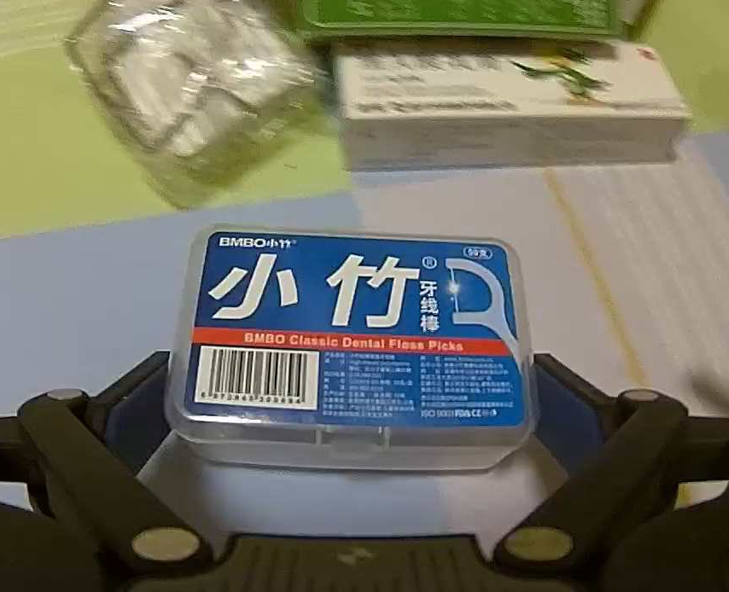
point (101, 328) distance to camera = 18 centimetres
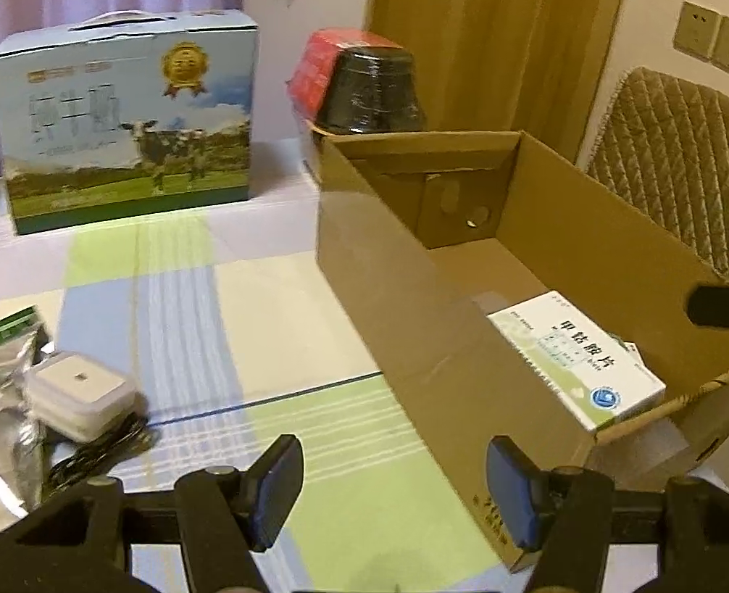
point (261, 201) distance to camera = 60 centimetres
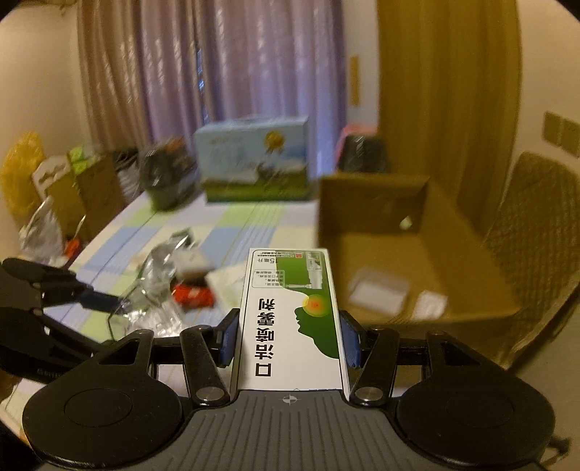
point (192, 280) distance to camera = 43 centimetres
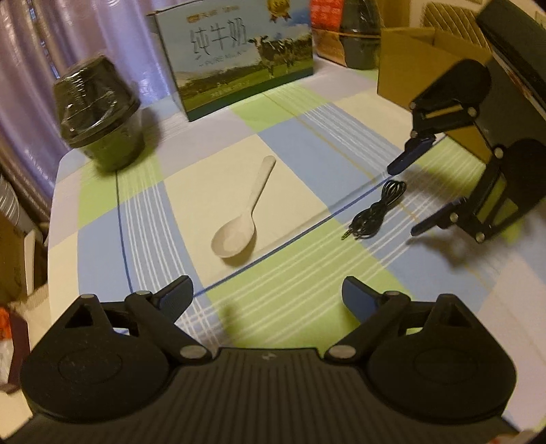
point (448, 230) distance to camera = 22 centimetres
